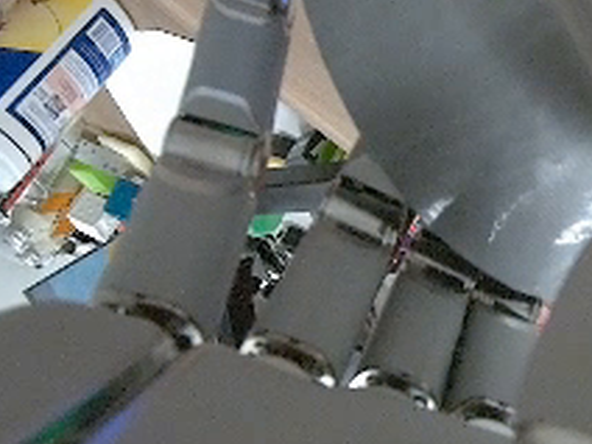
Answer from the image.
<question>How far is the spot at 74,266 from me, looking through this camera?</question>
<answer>147 centimetres</answer>
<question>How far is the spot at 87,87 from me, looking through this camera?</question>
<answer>77 centimetres</answer>
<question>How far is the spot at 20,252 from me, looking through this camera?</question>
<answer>143 centimetres</answer>
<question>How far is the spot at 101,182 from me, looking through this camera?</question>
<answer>114 centimetres</answer>
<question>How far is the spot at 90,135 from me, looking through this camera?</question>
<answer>112 centimetres</answer>
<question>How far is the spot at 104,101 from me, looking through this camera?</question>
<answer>103 centimetres</answer>
